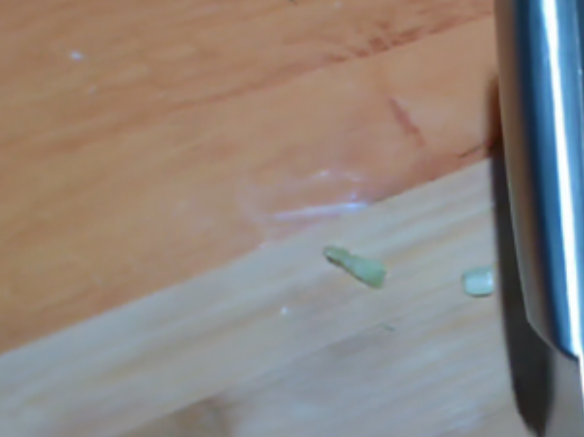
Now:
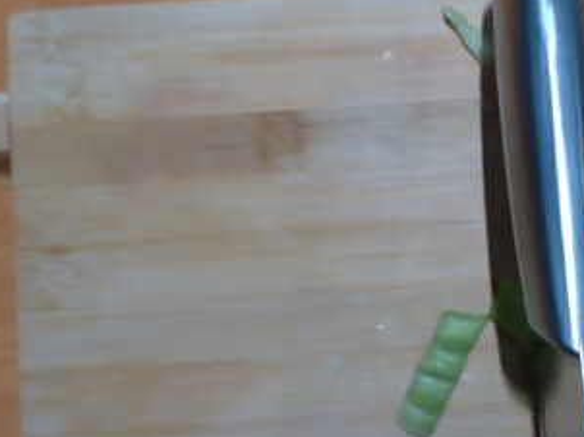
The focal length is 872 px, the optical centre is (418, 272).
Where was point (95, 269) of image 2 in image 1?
out of view
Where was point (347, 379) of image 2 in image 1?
out of view
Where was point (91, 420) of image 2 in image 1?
out of view
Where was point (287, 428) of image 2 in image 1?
out of view
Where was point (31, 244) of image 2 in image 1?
out of view
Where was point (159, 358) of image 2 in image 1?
out of view
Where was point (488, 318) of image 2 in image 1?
out of view
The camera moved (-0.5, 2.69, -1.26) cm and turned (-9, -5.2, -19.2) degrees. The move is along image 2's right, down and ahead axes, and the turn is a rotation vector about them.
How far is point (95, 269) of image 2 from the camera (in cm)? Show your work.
Match in image 1: out of view, so can't triangulate
Estimated depth ≈ 26.7 cm
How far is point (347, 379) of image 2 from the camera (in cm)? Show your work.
Match in image 1: out of view, so can't triangulate
Estimated depth ≈ 26.5 cm
